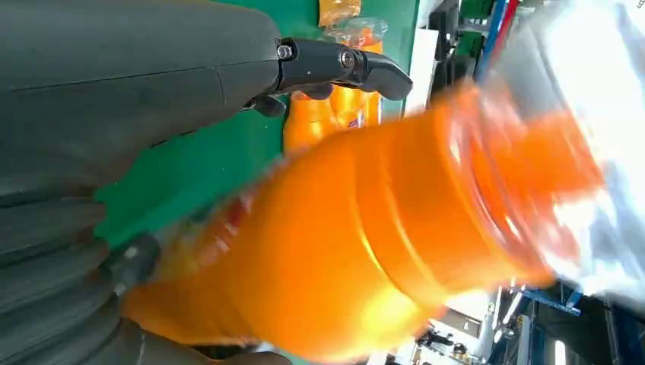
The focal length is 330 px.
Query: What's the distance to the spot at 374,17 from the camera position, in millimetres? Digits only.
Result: 574
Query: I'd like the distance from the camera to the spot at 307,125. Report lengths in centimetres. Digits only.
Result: 39.4
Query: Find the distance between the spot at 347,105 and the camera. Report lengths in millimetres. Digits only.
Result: 448
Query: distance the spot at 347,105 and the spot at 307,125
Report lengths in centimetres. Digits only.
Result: 8.4
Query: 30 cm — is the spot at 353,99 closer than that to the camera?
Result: nope
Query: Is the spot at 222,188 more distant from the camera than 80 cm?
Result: nope
